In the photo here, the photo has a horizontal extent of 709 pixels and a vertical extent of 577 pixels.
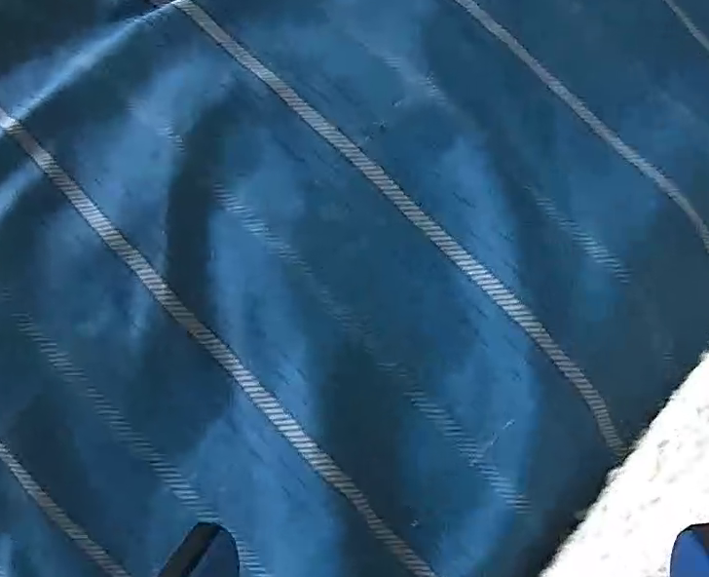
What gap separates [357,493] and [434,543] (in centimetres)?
2.4

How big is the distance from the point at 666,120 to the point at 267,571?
18.5cm

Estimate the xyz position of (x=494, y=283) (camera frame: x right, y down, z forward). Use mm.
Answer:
(38, -2, 160)

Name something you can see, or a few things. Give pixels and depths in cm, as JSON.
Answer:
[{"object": "blue striped bedspread", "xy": [348, 204], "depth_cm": 16.4}]

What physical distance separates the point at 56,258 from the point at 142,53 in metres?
0.07

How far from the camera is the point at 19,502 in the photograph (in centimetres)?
15.1

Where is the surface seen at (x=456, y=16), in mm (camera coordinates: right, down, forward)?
(30, -89, 178)

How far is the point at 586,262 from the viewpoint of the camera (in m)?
0.16

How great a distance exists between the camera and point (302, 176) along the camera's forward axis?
6.51 inches

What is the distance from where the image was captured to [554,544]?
5.70 inches

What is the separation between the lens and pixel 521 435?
15.0 centimetres

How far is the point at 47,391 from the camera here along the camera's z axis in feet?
0.51

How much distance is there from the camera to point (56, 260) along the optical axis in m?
0.16

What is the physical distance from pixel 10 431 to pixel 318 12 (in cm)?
15.8

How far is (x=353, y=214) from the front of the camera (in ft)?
0.54
